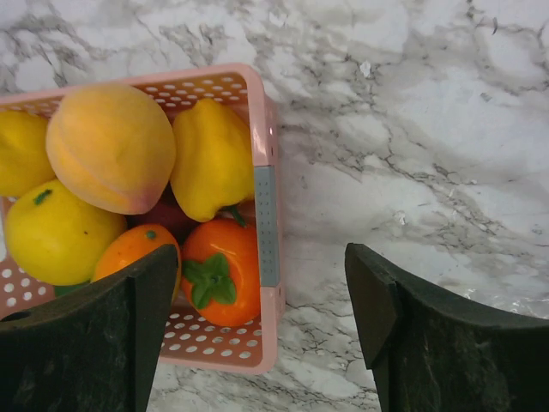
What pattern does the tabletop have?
Grey-veined white marble
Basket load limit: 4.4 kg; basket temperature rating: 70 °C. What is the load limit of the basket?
4.4 kg
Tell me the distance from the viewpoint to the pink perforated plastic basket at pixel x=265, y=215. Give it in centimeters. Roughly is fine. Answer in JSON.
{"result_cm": 22}
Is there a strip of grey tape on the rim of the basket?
Yes, there is a grey strip on the basket's rim.
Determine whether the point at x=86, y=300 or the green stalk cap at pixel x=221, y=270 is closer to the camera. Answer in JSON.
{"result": "point at x=86, y=300"}
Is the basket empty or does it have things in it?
The basket is filled with several fruits.
